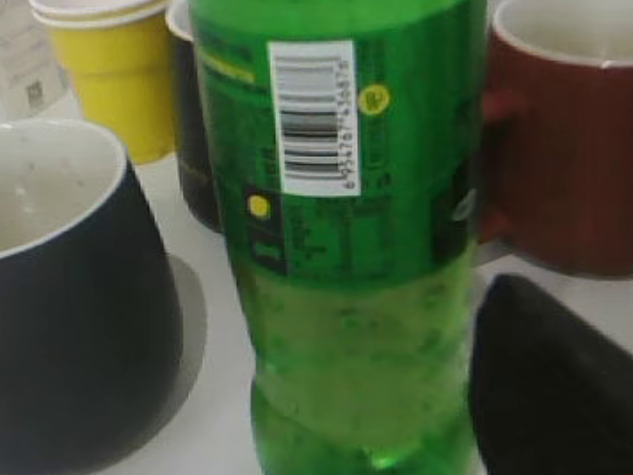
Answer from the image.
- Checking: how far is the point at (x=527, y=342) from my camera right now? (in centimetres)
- Around 10.5 cm.
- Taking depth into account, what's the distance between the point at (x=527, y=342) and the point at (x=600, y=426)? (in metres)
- Estimated: 0.016 m.
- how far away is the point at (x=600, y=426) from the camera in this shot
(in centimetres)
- Close to 9.0 cm.
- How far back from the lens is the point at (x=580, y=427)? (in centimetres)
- Approximately 9.4 cm.
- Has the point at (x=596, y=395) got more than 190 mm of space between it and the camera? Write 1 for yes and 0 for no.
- 0
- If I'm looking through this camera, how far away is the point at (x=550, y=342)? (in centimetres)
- Around 10.2 cm.
